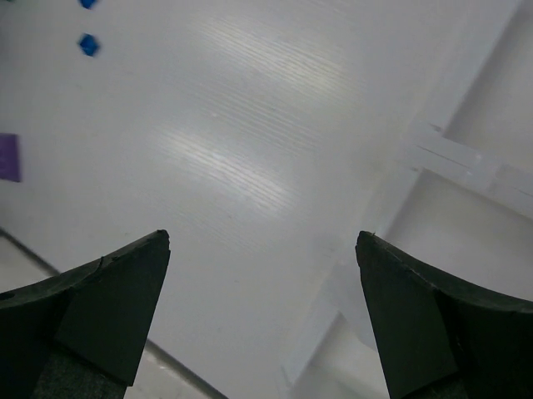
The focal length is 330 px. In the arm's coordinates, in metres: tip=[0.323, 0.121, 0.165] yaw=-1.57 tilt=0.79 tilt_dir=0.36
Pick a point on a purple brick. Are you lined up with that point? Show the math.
Purple brick: pixel (10, 166)
Where the gripper would land if lowered vertically: (327, 194)
Offset right in the image ≈ -0.405 m
Offset up in the image ≈ 0.019 m
Image right, in the arm's axes = (cos(yaw), sin(yaw)) = (cos(-1.57), sin(-1.57)) = (0.001, -1.000)
Image up, in the arm's axes = (-sin(yaw), cos(yaw)) = (1.000, 0.001)
Move = offset right · image right + offset up · image up = -0.405 · (0.001, -1.000) + 0.019 · (1.000, 0.001) = (0.019, 0.405) m
New position = tip + move = (0.323, 0.121) + (0.019, 0.405) = (0.342, 0.526) m
Distance to move = √(0.019² + 0.405²) = 0.405 m
Lined up (within 0.02 m)? 0.405 ≥ 0.02, so no
